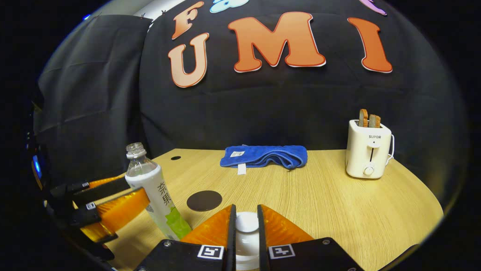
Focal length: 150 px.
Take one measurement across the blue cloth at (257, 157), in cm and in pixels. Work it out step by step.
True size ≈ 31.0 cm
Opposite edges: (220, 161), (307, 153)
Size in the image = √((307 - 220)² + (161 - 153)²) = 87 px
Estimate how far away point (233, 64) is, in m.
0.513
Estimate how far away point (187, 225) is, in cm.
20.5
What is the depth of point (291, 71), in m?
0.439
